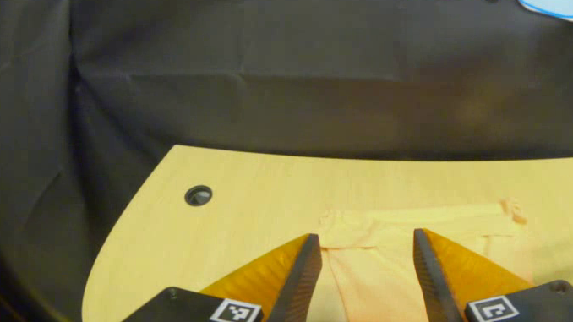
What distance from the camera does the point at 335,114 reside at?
55.6 centimetres

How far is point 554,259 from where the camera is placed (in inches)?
10.39

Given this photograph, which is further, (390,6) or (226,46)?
(226,46)

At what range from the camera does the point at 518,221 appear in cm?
35.9

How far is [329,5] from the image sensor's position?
415 mm

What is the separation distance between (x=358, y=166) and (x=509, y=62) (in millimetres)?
426

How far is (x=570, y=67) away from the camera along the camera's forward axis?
31.9cm

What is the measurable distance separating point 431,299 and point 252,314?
7.3 centimetres

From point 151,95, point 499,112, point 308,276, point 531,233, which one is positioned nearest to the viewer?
point 308,276

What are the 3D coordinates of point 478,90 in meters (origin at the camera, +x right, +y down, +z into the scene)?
(0.394, -0.162, 0.438)

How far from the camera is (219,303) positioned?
86 millimetres

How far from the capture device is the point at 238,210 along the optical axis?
0.526 m

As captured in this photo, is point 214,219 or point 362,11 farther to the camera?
point 214,219

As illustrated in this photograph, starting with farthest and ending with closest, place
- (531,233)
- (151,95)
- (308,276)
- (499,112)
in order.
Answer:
1. (151,95)
2. (499,112)
3. (531,233)
4. (308,276)

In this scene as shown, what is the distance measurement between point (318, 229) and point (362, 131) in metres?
0.262

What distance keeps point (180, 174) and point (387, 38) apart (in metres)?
0.569

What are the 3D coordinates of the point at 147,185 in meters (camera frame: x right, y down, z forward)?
(-0.344, 0.078, 0.598)

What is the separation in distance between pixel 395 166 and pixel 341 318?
397mm

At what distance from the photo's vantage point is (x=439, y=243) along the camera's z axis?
0.122m

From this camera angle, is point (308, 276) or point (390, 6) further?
point (390, 6)

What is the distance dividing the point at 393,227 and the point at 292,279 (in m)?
0.374

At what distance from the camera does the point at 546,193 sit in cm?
38.9

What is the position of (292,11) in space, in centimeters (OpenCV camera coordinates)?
(-0.6, -31.3, 43.7)
